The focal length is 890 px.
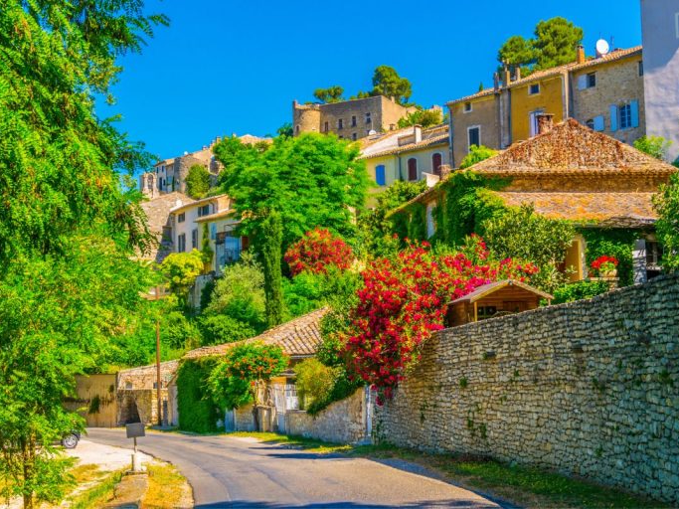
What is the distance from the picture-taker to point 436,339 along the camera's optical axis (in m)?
24.0

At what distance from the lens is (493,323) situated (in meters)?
19.9

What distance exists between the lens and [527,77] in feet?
220

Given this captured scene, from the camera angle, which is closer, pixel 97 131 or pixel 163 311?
pixel 97 131

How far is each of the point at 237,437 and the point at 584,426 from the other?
2569 centimetres

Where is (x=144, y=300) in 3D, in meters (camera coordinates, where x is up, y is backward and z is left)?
(-0.99, -18.94, 4.16)

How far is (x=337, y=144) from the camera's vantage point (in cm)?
6581

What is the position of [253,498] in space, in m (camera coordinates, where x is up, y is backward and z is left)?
(-4.64, -16.85, 1.64)

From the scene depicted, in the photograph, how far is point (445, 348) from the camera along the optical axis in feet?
76.1

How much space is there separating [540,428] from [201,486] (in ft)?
25.7

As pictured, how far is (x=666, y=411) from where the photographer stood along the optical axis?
12.3 metres

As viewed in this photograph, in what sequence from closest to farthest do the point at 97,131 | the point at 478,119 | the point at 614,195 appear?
the point at 97,131 < the point at 614,195 < the point at 478,119

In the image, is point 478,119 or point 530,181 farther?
point 478,119

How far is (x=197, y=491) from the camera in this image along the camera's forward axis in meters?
19.2

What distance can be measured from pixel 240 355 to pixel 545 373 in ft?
82.2

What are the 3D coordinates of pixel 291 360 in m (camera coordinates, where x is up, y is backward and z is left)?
(-5.09, -42.64, 2.29)

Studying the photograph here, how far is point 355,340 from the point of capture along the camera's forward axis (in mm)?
25748

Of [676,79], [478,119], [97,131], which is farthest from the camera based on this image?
[478,119]

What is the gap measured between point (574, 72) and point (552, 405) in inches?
1989

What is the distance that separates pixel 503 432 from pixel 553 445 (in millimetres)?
2666

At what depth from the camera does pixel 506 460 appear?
19.2m

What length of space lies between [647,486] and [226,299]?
48.5 metres

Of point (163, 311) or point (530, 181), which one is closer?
point (163, 311)
